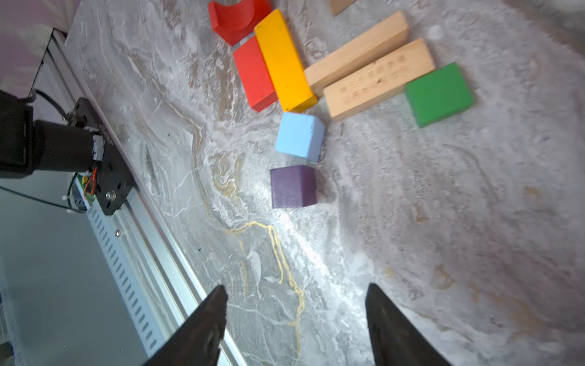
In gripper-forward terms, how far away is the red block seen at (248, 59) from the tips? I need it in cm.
Around 16.6 cm forward.
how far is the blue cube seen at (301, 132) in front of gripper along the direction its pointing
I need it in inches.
That'd be 3.8 in.
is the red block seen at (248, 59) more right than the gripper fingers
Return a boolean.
False
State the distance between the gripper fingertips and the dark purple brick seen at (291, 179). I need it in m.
About 0.083 m.
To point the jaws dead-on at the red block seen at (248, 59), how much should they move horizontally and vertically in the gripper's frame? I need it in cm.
Move 4.5 cm left and 9.6 cm up.
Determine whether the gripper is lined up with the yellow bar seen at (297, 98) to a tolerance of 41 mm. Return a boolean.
False
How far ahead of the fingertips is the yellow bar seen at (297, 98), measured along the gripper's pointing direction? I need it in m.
0.126 m in the pointing direction.
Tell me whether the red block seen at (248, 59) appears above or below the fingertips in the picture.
The red block seen at (248, 59) appears above the fingertips in the picture.
